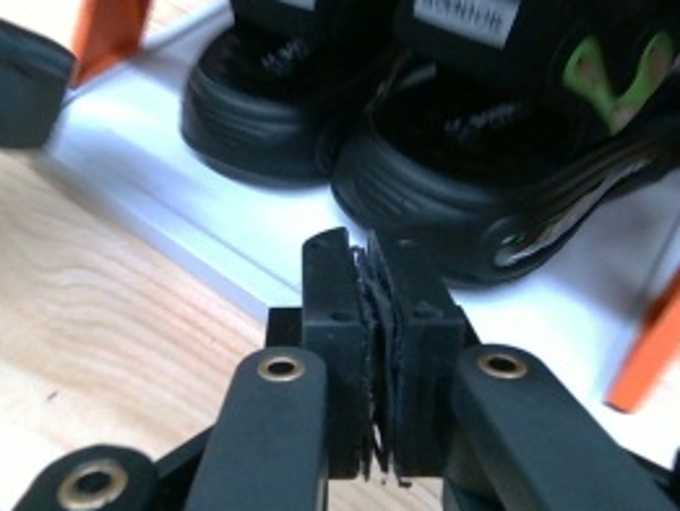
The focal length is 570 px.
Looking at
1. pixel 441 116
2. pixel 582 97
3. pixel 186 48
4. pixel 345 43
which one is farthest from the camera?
pixel 186 48

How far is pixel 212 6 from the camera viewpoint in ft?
0.921

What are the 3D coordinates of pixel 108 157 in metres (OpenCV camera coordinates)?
(-0.089, -0.037, 0.211)

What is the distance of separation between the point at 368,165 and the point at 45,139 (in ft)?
0.290

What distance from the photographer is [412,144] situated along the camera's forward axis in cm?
16.2

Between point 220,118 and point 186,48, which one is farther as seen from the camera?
point 186,48

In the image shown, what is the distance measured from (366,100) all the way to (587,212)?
80 millimetres

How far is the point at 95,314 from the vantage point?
17.8cm

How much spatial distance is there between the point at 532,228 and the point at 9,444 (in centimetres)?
15.6

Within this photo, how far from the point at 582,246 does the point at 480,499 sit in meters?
0.138

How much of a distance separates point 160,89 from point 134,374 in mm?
130

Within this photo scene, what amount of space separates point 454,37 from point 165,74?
150 millimetres

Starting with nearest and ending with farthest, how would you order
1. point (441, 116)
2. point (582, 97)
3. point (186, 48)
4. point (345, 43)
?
point (582, 97) → point (441, 116) → point (345, 43) → point (186, 48)

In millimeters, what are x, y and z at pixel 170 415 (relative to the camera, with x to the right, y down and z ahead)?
(-48, 45, 159)

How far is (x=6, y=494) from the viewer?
0.144m

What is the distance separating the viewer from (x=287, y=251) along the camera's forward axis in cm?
18.6

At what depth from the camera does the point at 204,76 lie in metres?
0.188

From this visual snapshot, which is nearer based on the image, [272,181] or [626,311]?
[626,311]

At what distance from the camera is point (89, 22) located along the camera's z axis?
0.731 ft

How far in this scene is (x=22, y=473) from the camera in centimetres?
14.8

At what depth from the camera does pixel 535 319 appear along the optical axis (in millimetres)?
172

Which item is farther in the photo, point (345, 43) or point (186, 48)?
point (186, 48)

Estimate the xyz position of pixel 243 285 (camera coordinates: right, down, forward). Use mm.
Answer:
(-30, 9, 177)
